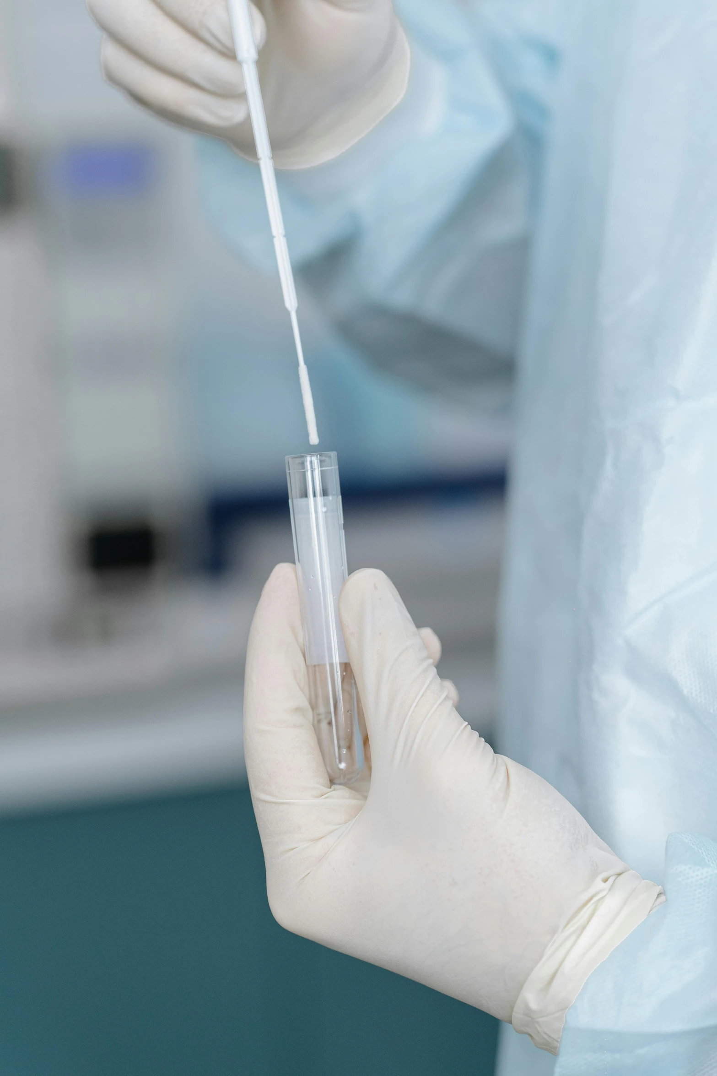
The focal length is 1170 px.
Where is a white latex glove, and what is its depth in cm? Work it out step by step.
Position in the image: (425, 828)
Edge pixels: (253, 625), (575, 995)
Size in pixels = sqrt((575 - 253)**2 + (995 - 625)**2) = 490 px
Actual size ~ 14.3 cm
Distance from the camera = focal length * actual size / size in pixels = 1170 * 14.3 / 490 = 34.1 cm
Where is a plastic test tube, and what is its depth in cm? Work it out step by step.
Position in the image: (325, 607)
Edge pixels: (312, 452), (341, 781)
Size in pixels = sqrt((341 - 312)**2 + (781 - 452)**2) = 330 px
Actual size ~ 10.5 cm
Distance from the camera = focal length * actual size / size in pixels = 1170 * 10.5 / 330 = 37.2 cm
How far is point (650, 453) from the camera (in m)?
0.37
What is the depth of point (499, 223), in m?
0.49
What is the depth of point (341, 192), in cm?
47.5
